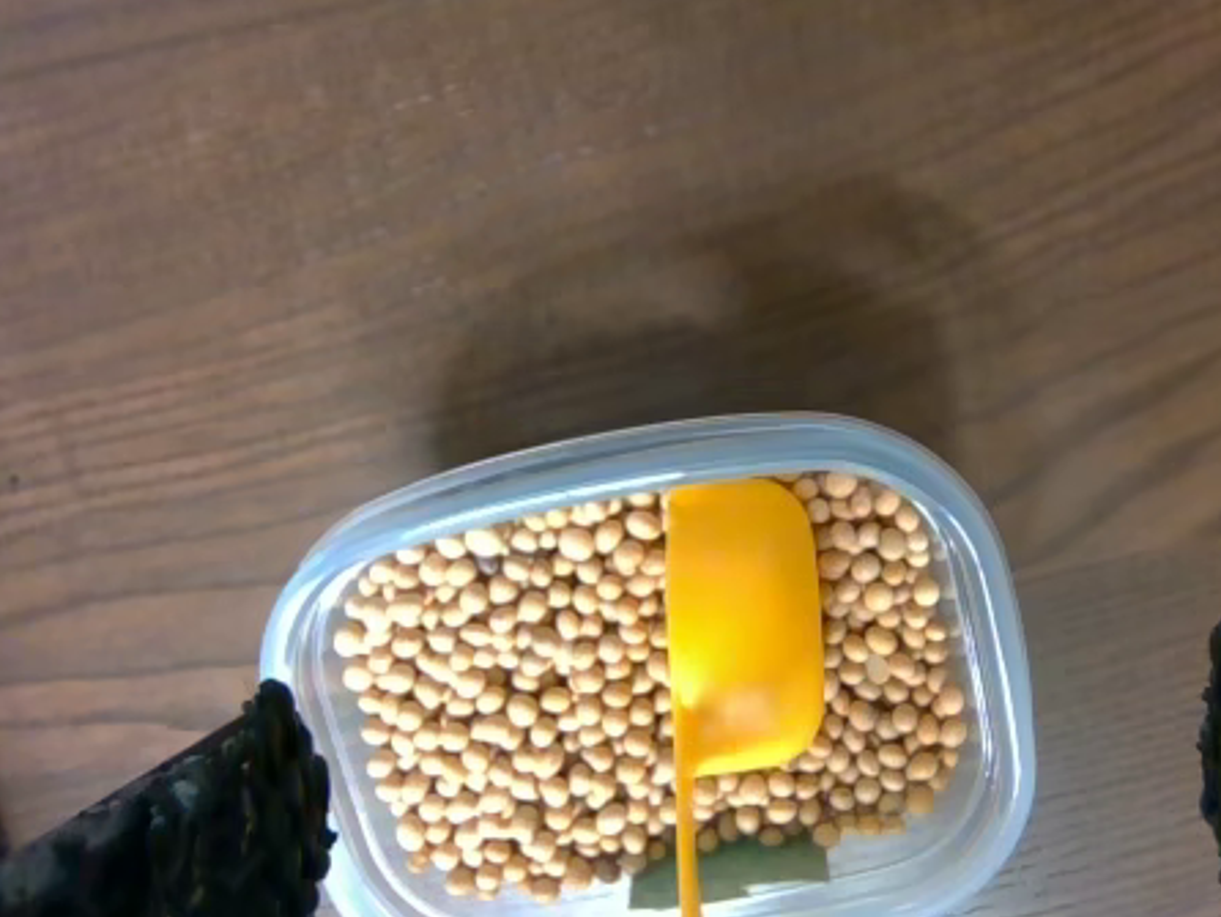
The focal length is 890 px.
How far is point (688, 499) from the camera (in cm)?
19.2
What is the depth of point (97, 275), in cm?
24.8
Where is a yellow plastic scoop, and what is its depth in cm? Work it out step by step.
Location: (740, 567)
Endpoints: (675, 702), (823, 696)
Apparent span = √((823 − 675)² + (702 − 696)²) = 148 px
True span ≈ 3.1 cm
Depth = focal length × true span ÷ apparent span = 890 × 3.1 ÷ 148 = 18.6 cm
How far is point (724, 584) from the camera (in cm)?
18.4
